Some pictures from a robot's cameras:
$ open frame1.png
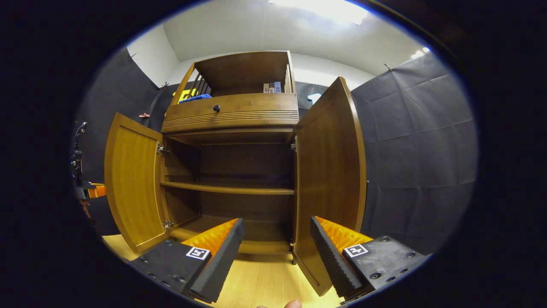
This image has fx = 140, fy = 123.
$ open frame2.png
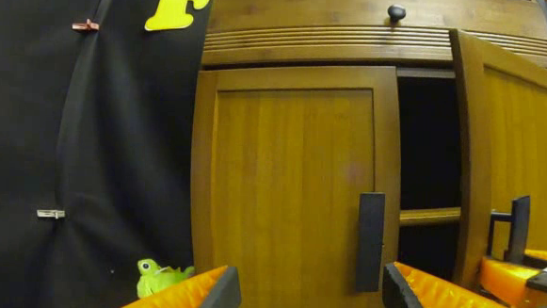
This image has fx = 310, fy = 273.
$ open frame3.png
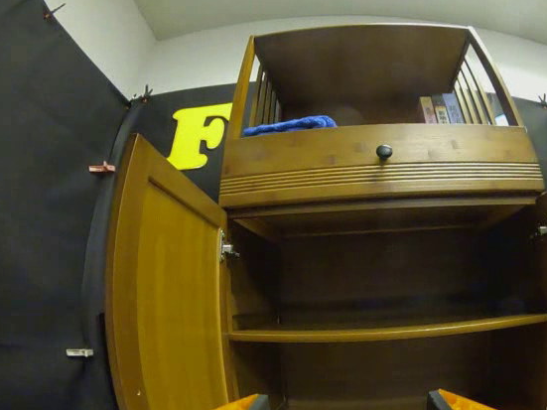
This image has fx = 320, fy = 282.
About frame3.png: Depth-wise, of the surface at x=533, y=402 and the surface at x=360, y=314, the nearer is the surface at x=533, y=402.
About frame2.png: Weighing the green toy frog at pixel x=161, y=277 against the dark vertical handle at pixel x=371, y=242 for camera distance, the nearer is the dark vertical handle.
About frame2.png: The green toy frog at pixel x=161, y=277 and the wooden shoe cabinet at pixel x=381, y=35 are sixty-three centimetres apart.
